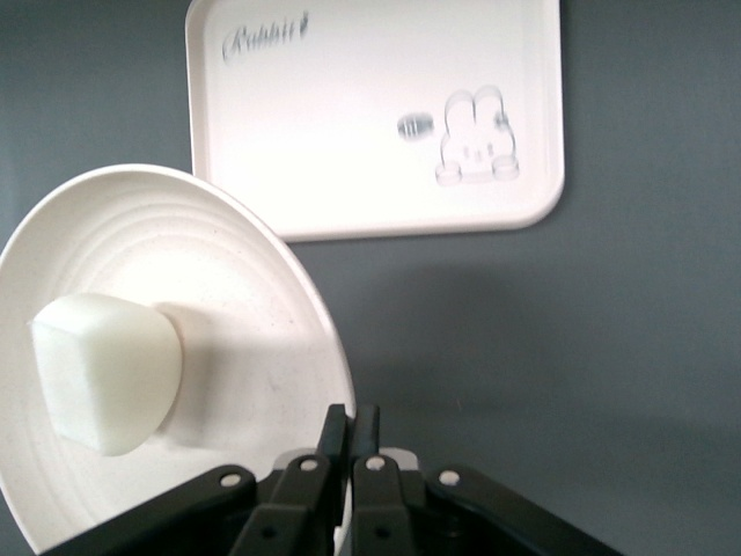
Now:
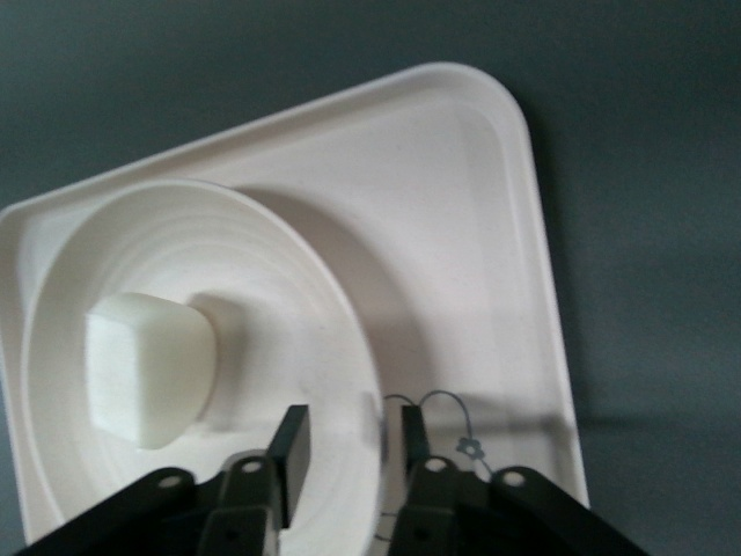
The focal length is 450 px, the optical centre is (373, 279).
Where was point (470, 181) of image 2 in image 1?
out of view
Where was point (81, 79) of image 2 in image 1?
out of view
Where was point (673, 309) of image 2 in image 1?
[610, 37]
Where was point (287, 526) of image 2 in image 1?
on the gripper
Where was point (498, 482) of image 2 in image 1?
on the gripper
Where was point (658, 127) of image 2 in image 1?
out of view
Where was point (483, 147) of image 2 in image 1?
out of view
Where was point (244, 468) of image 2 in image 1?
on the gripper
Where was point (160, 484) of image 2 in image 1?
on the gripper
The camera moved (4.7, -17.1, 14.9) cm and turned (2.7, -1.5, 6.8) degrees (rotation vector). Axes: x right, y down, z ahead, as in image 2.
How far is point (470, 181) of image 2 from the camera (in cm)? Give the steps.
Same point in image 1: out of view, so can't triangulate
Depth by eye ≈ 16.1 cm
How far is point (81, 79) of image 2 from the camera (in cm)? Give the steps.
Same point in image 1: out of view, so can't triangulate
Depth by eye ≈ 23.1 cm
